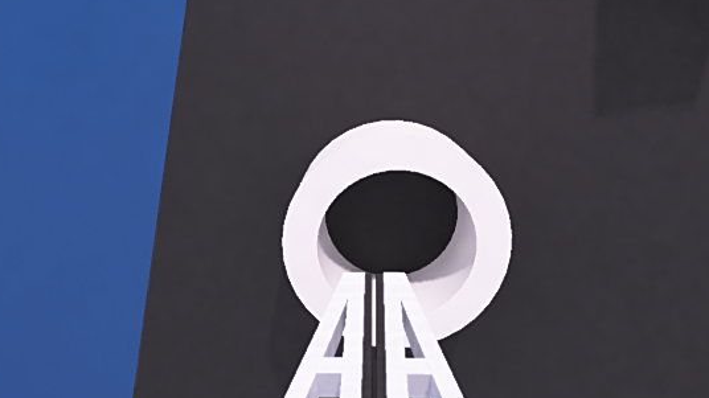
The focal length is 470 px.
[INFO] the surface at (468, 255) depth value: 23.6 centimeters.
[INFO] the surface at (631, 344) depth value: 29.1 centimeters.
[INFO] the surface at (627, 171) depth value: 26.0 centimeters.
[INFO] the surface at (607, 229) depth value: 27.0 centimeters.
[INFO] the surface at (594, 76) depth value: 24.6 centimeters.
